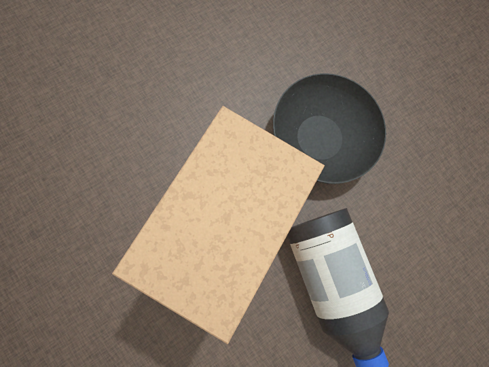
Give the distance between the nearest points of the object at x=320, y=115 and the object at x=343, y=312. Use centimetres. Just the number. 2.7
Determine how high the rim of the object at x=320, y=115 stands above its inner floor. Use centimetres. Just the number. 3.5
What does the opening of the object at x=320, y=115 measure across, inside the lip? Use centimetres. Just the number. 12.4
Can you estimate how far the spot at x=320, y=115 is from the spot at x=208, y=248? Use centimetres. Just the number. 26.3
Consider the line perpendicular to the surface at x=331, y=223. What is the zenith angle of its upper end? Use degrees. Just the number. 3
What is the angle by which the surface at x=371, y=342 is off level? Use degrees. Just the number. 35
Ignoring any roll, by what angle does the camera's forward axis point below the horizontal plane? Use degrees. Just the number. 78
